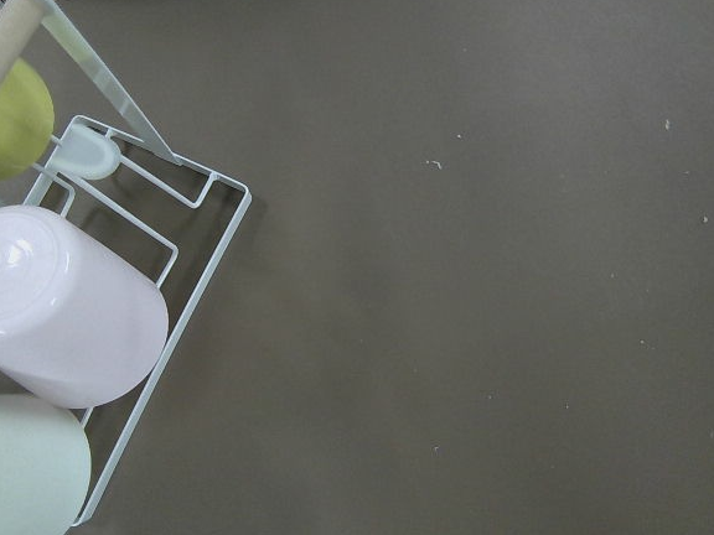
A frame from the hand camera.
What is the distance between the camera and the surface at (268, 450)? (Unit: cm) -> 35.4 cm
Give me the depth of the surface at (128, 281). (Unit: cm) -> 25.8 cm
Quick one: depth of the surface at (296, 265)? (Unit: cm) -> 37.8 cm
If I'm looking through this camera, how far away is the surface at (429, 498)? (Unit: cm) -> 34.9 cm
How far into the scene is the surface at (44, 177), counting from the camera? (Unit: cm) -> 37.6 cm
Where along the depth axis is the surface at (366, 120), counting from the camera? (Unit: cm) -> 40.1 cm
